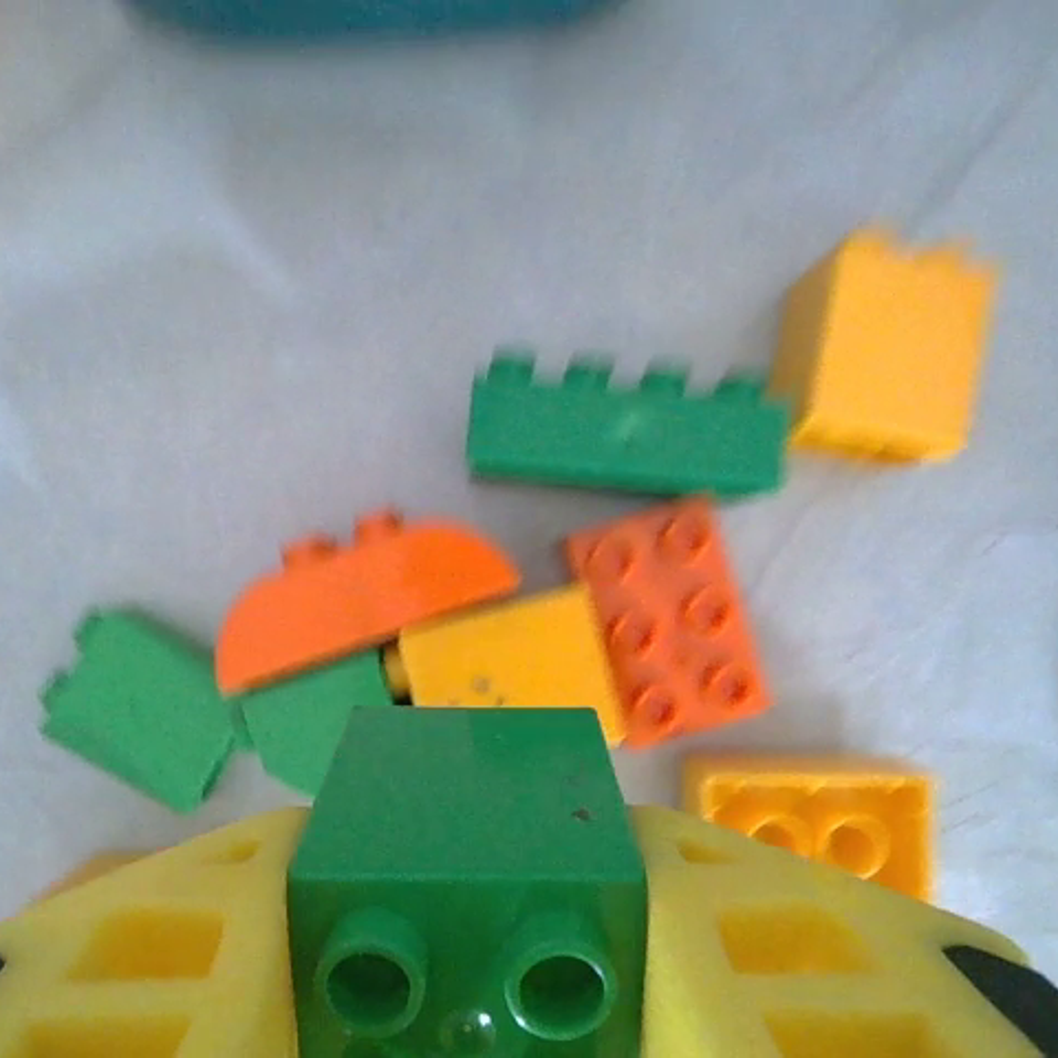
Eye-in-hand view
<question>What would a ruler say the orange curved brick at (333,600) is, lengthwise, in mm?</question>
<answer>56 mm.</answer>
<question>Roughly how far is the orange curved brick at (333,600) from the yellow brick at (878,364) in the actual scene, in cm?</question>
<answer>About 11.8 cm apart.</answer>
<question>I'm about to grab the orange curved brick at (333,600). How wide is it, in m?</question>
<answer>It's about 0.021 m across.</answer>
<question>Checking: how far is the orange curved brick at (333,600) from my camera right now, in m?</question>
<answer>The orange curved brick at (333,600) sits about 0.171 m away.</answer>
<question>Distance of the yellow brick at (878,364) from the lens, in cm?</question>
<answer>Estimated at 17.1 cm.</answer>
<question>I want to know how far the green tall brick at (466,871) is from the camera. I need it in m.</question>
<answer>The camera is 0.071 m from the green tall brick at (466,871).</answer>
